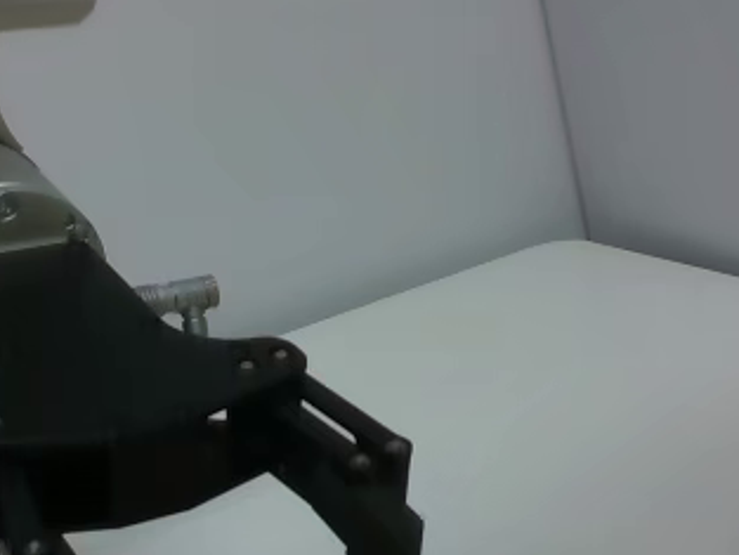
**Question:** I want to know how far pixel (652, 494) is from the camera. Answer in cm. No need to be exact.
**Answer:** ~57 cm

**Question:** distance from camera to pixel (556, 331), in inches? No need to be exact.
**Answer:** ~31 in

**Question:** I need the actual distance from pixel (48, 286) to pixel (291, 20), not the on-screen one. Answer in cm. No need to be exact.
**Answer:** ~54 cm

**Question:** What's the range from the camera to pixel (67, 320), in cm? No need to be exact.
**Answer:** ~32 cm

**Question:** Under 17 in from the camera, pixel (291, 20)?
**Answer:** Nope

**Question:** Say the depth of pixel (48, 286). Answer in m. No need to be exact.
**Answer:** ~0.34 m

